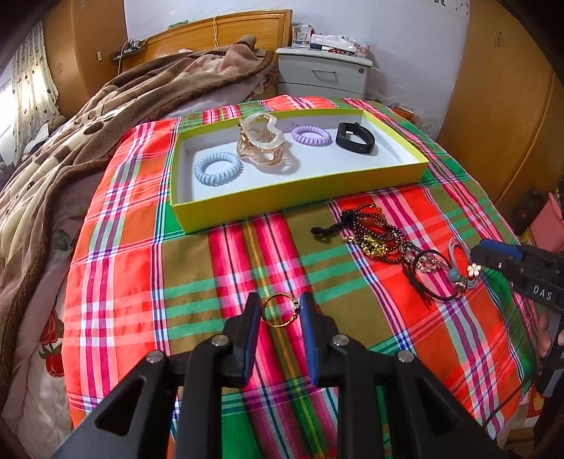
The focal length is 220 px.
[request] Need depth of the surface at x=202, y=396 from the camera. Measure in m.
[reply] ~0.047 meters.
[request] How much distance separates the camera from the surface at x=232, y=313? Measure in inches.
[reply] ~5.6 inches.
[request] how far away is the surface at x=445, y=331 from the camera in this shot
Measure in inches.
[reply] ~4.9 inches.
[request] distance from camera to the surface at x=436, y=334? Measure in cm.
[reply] ~12.4 centimeters.
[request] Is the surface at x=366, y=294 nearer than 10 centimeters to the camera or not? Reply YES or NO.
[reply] NO.
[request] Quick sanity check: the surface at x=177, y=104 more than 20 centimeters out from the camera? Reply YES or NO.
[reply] YES.
